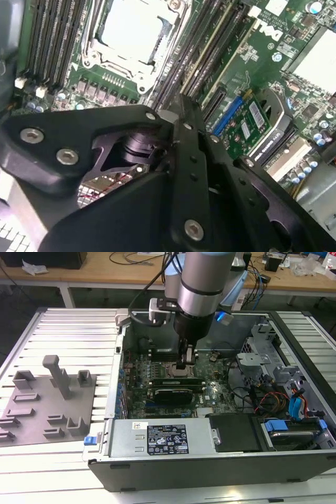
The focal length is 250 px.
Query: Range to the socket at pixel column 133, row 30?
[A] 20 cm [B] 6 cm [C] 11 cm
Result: [A] 20 cm
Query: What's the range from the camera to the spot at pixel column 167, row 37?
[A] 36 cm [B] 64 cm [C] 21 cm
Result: [C] 21 cm
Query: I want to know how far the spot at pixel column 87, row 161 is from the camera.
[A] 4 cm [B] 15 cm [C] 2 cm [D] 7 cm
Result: [D] 7 cm
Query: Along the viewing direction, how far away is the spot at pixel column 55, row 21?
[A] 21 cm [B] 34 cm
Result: [A] 21 cm
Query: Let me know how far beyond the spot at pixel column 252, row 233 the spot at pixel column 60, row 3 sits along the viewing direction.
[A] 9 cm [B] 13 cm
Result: [B] 13 cm
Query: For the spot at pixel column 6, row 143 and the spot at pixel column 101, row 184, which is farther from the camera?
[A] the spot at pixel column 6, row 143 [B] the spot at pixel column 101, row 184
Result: [B] the spot at pixel column 101, row 184
